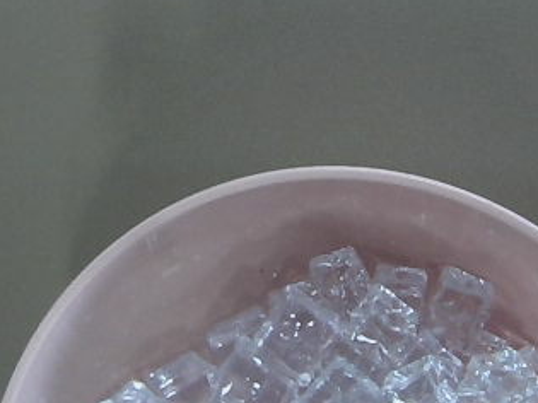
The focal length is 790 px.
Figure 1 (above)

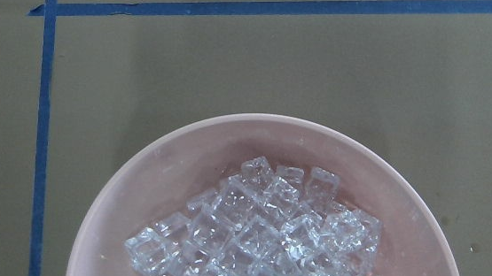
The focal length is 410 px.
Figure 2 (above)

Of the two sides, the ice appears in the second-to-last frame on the right.
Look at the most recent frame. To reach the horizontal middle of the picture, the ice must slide left.
